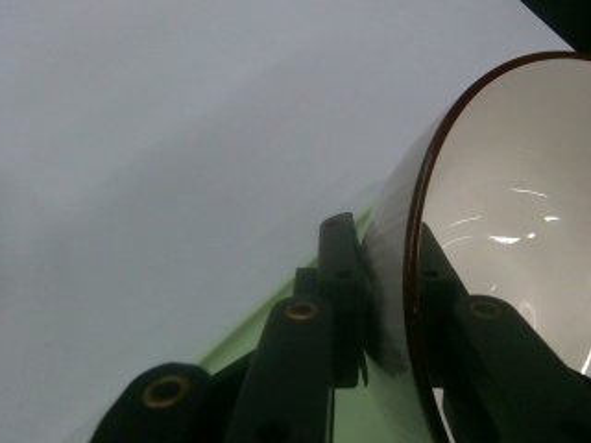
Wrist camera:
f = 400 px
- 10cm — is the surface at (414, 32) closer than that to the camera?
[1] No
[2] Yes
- [1] No
